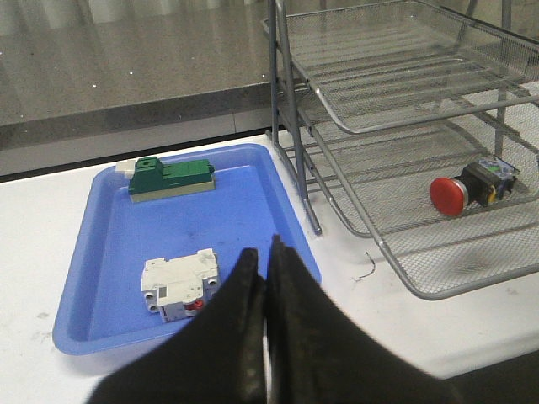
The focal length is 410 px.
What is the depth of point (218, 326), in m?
0.077
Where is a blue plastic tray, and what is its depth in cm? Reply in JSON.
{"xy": [253, 203], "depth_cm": 57.2}
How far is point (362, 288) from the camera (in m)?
0.439
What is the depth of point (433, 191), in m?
0.400
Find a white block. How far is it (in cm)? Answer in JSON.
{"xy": [178, 285], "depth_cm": 41.3}
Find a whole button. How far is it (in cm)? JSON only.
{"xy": [467, 188], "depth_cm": 38.3}
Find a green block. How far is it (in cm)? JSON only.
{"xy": [169, 177], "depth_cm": 58.6}
